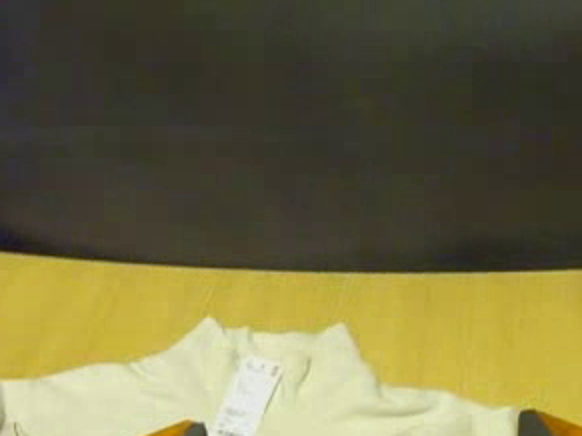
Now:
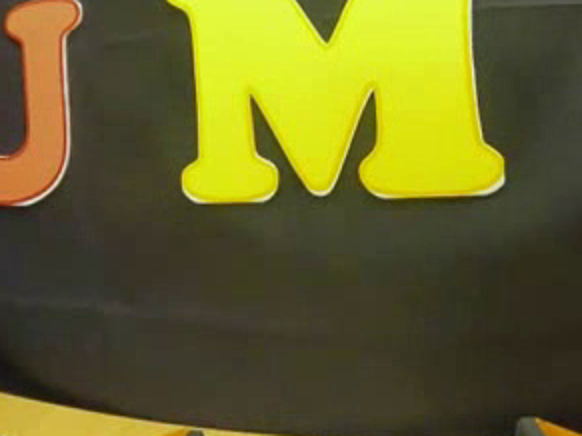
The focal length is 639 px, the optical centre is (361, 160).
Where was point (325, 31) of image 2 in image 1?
out of view
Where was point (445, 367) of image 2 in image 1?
[486, 185]
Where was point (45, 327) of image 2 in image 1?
[1, 169]
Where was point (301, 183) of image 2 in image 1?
out of view
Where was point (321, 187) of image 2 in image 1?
out of view
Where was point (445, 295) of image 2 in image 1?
[490, 98]
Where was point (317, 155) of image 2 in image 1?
out of view
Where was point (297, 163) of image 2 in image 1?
out of view
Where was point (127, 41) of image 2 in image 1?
out of view
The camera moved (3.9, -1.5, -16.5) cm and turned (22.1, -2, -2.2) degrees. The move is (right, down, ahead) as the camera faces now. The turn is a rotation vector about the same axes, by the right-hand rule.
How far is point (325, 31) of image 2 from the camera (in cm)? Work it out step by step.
In image 1: out of view, so can't triangulate
Depth: about 69.3 cm
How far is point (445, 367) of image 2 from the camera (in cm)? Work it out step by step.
In image 1: (486, 185)
Lens distortion: too large to triangulate
Depth: about 72.6 cm
